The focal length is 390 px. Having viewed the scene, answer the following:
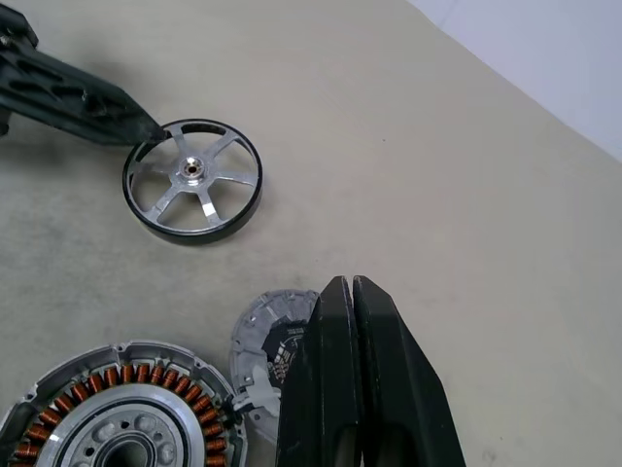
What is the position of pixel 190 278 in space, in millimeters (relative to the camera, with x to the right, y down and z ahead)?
(-64, 25, 214)

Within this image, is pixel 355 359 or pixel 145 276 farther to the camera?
pixel 145 276

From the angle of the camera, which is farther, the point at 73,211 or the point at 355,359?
the point at 73,211

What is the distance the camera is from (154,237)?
0.220 metres

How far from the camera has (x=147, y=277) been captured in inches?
8.09

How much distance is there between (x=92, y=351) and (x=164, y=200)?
3.92 inches

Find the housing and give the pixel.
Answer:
[126,414]

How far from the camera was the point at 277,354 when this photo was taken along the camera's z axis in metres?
0.188

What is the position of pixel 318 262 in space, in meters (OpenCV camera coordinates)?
(0.008, 0.019, 0.251)

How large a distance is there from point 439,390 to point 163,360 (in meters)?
0.138

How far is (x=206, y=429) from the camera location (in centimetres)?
16.0

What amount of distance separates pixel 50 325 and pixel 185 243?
0.255ft

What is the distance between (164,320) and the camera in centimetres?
19.6

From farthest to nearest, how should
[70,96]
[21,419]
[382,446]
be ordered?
[70,96] → [21,419] → [382,446]

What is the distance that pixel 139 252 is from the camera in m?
0.212

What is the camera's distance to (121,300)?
0.194m

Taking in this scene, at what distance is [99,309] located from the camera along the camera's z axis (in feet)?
0.617
